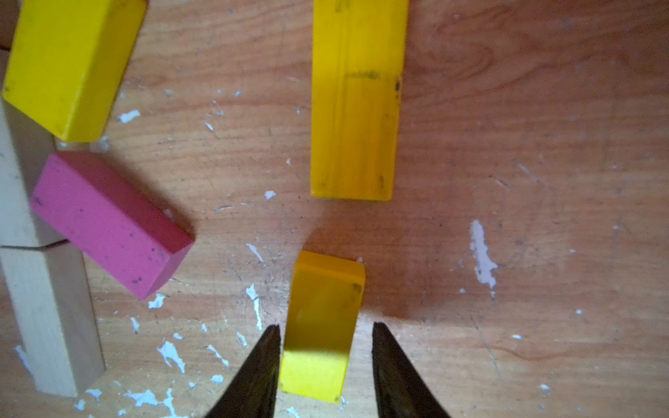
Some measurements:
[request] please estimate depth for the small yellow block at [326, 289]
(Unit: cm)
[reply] 9.2 cm
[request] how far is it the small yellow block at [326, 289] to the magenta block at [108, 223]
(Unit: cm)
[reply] 9.4 cm
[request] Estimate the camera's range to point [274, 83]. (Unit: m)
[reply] 0.093 m
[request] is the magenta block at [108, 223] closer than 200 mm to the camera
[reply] yes
